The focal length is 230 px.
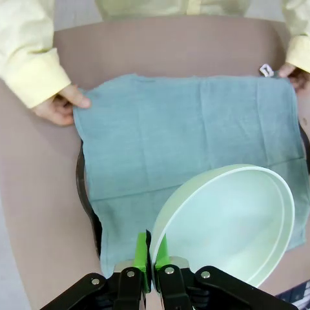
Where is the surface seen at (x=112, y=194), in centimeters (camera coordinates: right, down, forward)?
(-6.9, 6.4, 36.8)

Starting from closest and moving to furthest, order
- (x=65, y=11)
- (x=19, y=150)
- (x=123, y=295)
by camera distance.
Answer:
(x=123, y=295)
(x=19, y=150)
(x=65, y=11)

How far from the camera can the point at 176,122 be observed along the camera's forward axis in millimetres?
391

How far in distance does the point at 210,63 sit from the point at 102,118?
0.231m

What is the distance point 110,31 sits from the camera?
0.387m

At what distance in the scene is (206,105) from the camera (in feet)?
1.323

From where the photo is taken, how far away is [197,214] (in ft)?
0.567

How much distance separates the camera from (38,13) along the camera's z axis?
0.869ft

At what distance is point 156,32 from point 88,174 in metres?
0.290

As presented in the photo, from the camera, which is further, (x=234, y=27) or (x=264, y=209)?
(x=234, y=27)

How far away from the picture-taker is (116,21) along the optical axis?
1.286ft

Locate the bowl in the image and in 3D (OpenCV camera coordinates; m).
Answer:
(229, 216), at (0.061, 0.050, 0.180)

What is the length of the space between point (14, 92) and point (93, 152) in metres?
0.157

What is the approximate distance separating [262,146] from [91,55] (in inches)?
14.12

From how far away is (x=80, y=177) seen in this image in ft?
1.192

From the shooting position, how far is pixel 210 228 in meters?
0.179

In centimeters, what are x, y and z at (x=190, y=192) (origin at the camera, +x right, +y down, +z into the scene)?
(2.2, 2.3, 14.3)

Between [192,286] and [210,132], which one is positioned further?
[210,132]
